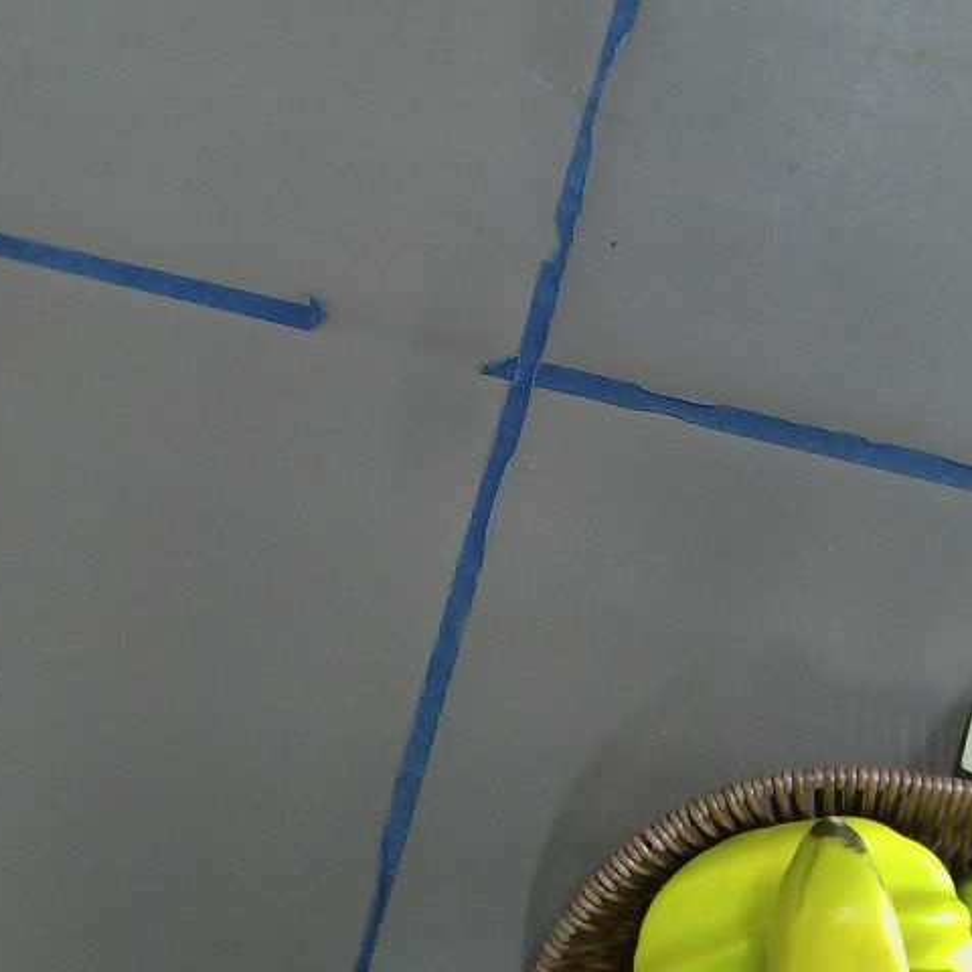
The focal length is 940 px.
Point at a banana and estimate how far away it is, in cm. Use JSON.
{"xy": [833, 912], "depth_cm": 24.2}
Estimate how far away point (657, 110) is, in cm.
37.3
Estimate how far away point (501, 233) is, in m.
0.378
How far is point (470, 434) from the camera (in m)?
0.372
